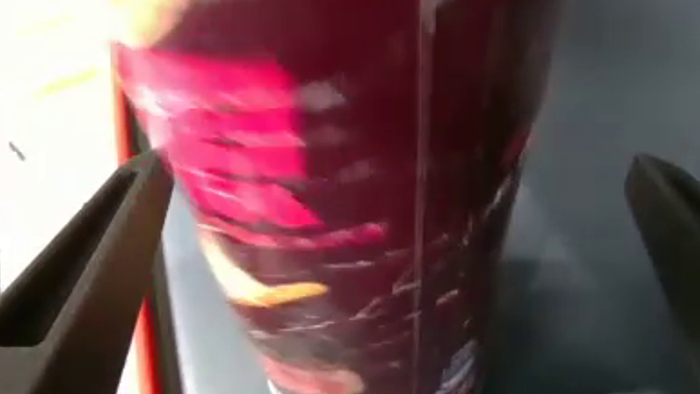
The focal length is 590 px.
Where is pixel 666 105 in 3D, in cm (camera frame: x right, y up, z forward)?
(12.8, 3.7, 23.5)

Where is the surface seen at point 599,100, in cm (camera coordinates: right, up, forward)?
(10.3, 4.0, 24.0)

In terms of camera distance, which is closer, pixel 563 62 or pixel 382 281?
pixel 382 281

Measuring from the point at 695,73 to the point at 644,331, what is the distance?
122mm

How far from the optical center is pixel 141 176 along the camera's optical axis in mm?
109

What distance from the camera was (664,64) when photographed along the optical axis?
249 mm

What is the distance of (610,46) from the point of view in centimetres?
25.9

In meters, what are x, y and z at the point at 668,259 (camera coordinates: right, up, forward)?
(0.057, -0.011, 0.105)

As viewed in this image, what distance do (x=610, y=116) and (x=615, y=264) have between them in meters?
0.067

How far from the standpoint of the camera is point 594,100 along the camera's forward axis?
24.1cm

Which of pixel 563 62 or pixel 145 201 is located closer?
pixel 145 201

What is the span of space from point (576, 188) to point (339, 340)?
0.141 metres

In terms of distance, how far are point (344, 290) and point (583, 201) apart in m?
0.146

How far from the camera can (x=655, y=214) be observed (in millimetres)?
109

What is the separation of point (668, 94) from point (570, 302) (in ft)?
0.349

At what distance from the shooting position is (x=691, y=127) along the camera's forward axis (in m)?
0.227

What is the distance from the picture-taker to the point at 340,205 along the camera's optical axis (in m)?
0.081

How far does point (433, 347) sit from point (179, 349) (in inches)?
4.43

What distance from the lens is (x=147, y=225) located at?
0.360ft

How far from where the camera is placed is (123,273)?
0.098 m
